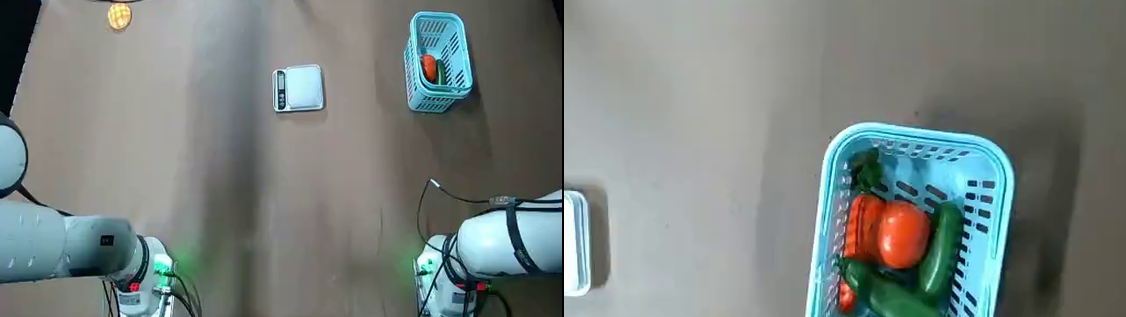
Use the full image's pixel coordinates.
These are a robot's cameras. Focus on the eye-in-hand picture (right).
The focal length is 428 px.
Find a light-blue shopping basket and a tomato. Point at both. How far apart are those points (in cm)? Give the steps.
Light-blue shopping basket: pixel (918, 135), depth ~ 43.6 cm
Tomato: pixel (901, 234), depth ~ 52.7 cm
Difference across the image ~ 10.5 cm
Depth difference = 52.7 - 43.6 = 9.1 cm
Distance = sqrt(difference across the image**2 + depth difference**2) = sqrt(10.5**2 + 9.1**2) = 13.9 cm
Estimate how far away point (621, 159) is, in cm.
59.5
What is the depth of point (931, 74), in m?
0.575
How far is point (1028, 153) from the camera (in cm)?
58.3
